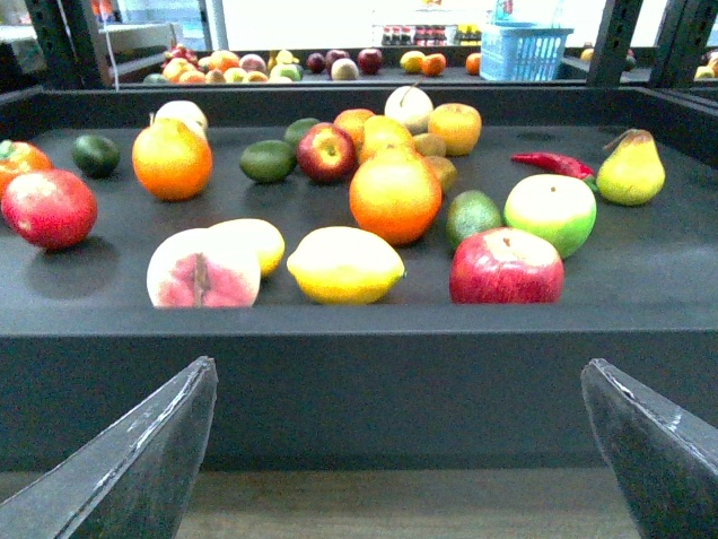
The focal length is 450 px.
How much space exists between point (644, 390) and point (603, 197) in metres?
0.556

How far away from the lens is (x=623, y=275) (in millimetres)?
407

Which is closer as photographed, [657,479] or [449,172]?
[657,479]

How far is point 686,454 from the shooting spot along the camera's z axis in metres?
0.071

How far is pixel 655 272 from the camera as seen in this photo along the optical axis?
0.412m

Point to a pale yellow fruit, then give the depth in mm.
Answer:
(257,237), 386 mm

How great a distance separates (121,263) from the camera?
429mm

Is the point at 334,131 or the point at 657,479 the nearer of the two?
the point at 657,479

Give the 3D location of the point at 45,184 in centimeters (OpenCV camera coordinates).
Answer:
(-30.1, -8.1, 42.9)

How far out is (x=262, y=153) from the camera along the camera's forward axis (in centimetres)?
60.5

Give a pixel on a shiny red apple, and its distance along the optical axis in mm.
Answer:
(506, 267), 301 mm

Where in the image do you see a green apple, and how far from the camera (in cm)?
(550, 214), 40.7 cm

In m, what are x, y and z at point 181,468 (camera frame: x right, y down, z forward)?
(-0.034, 0.038, 0.084)

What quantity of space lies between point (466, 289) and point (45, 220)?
15.47 inches

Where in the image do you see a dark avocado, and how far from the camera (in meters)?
(473, 216), 0.430 meters

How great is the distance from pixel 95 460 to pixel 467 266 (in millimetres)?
279

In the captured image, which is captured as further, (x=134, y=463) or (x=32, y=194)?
(x=32, y=194)

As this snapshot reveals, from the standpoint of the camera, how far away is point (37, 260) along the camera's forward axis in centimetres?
43.6

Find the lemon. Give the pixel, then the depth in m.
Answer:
(344, 264), 0.329 m

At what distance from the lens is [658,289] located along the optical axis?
15.27 inches

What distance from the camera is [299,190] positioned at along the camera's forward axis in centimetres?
60.0

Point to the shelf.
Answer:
(111, 338)

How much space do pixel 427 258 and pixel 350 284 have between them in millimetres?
127
